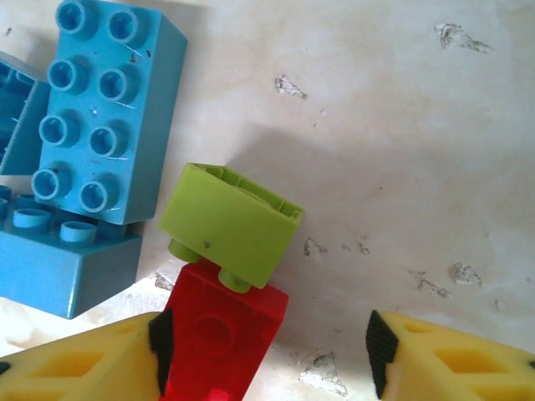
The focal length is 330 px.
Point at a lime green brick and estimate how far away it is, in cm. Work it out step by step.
Location: (229, 224)
Opposite edges: (171, 197), (281, 257)
Size in pixels = √((281 − 171)² + (257 − 197)²) = 125 px
Actual size ≈ 3.1 cm
Depth = focal length × actual size / size in pixels = 330 × 3.1 / 125 = 8.2 cm
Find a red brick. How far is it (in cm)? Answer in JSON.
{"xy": [222, 334], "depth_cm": 9.1}
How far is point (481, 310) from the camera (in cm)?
10.2
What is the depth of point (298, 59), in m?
0.10
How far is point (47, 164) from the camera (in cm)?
10.1
